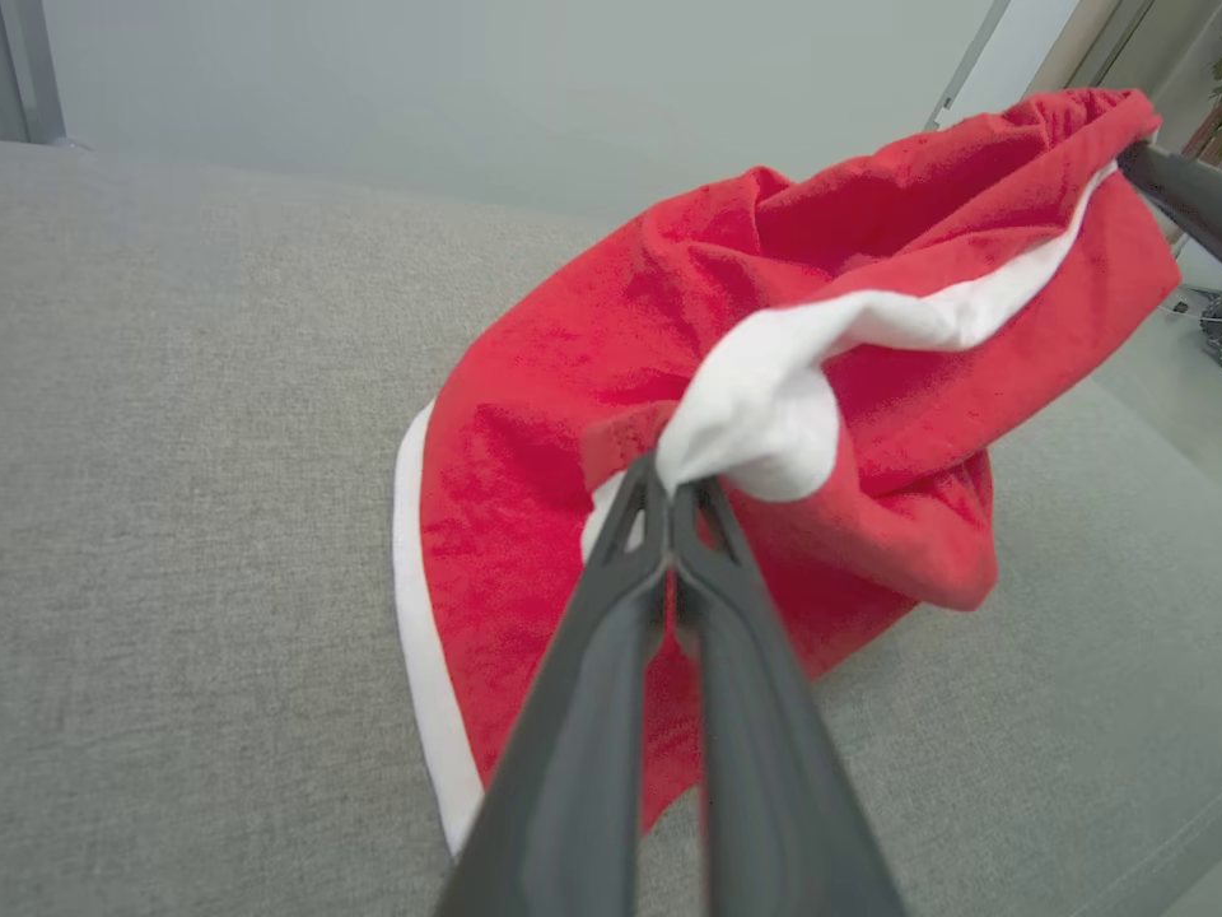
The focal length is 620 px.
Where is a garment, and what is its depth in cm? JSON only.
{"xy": [623, 381], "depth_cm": 21.9}
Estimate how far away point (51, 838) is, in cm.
12.1
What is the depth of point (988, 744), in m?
0.228
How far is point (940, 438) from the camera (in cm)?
15.1
